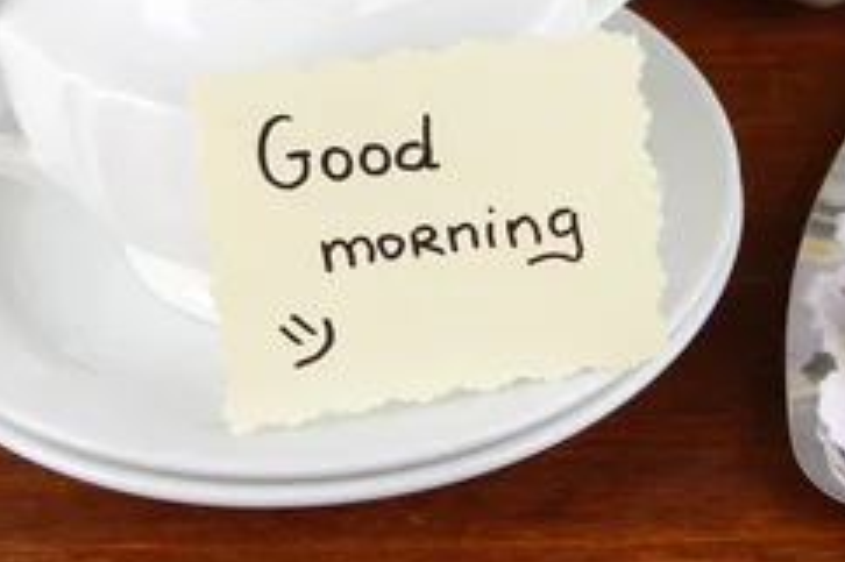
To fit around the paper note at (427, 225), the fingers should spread 78 mm.
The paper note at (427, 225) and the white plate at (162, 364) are 59 mm apart.
